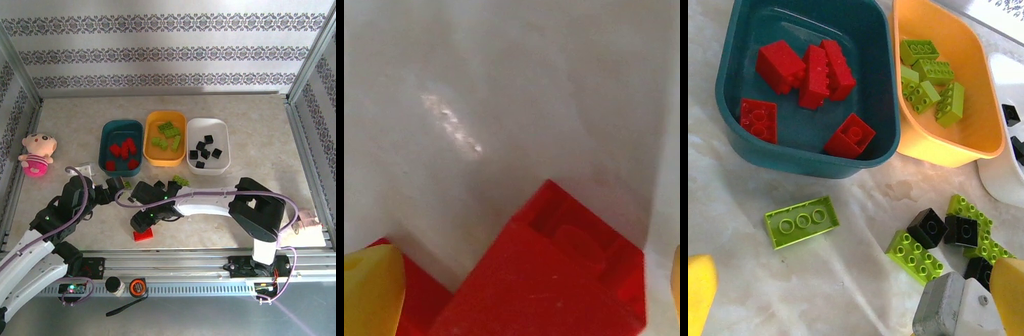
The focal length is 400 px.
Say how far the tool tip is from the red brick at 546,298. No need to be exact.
roughly 16 millimeters
